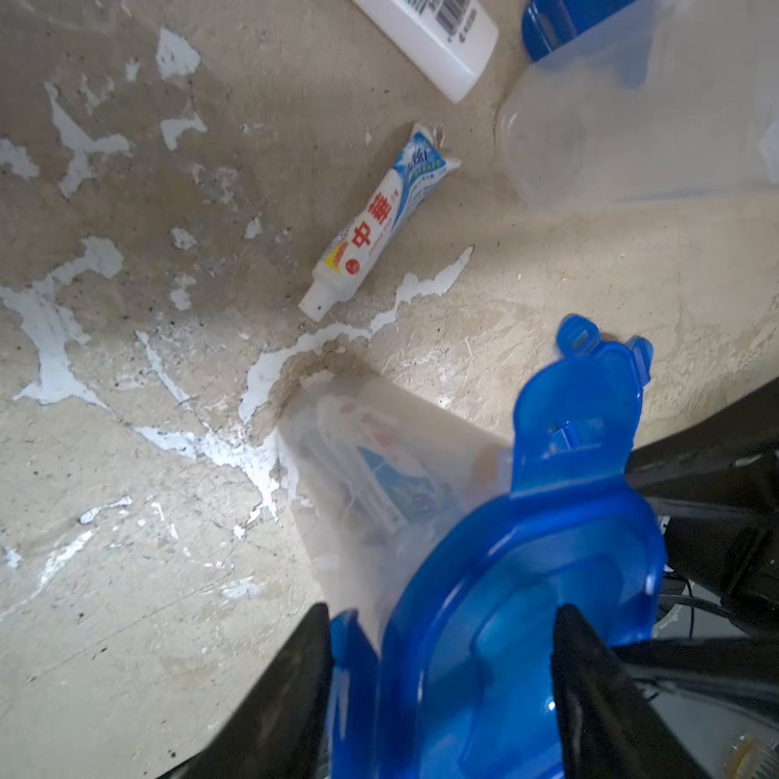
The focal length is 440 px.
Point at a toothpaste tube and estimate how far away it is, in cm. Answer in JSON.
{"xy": [421, 166], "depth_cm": 20.0}
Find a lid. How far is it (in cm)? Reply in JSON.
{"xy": [564, 542], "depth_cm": 9.2}
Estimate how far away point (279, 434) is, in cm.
20.2
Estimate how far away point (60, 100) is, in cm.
14.6
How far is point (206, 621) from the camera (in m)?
0.20
